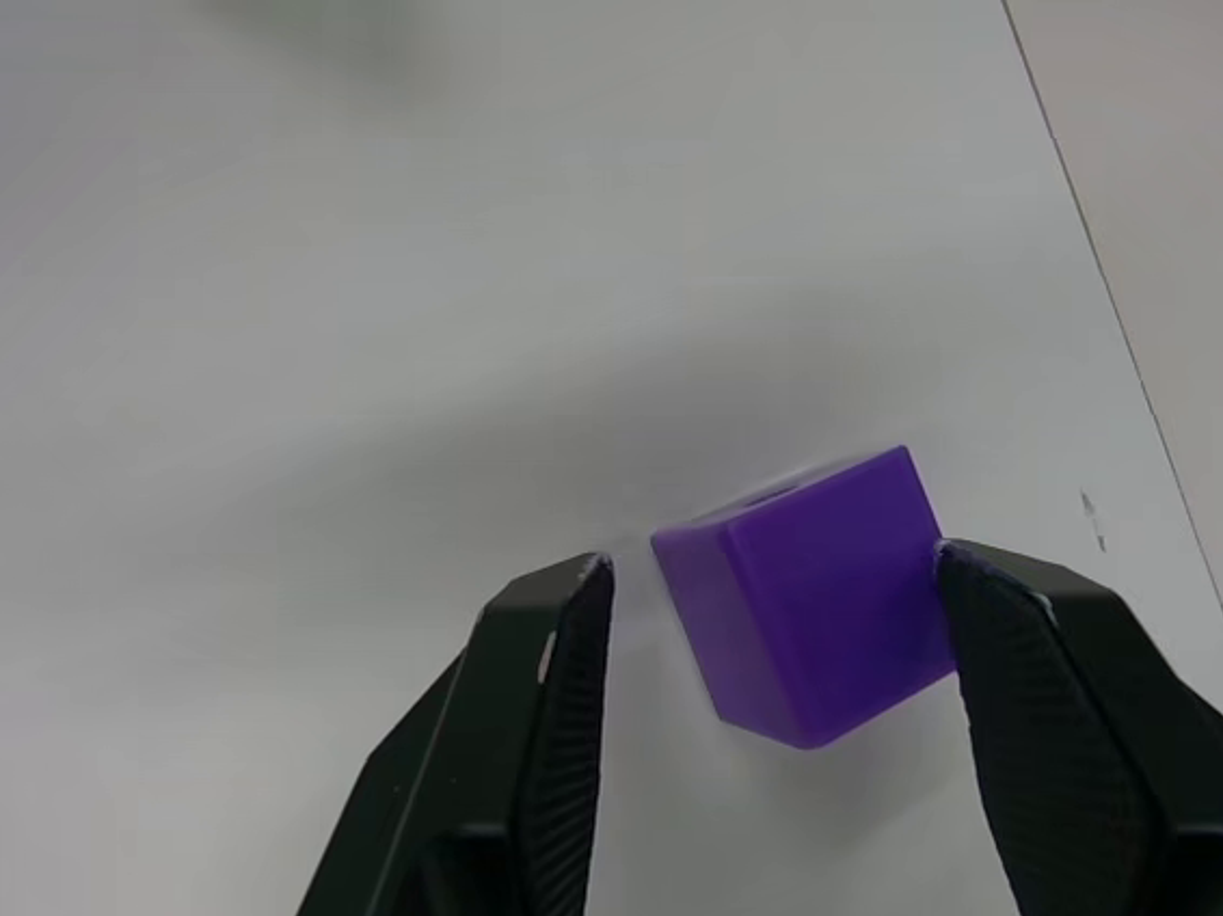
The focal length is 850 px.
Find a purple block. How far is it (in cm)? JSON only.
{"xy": [820, 588], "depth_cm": 10.0}
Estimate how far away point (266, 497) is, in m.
0.104
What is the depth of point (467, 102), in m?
0.119
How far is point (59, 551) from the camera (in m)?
0.095
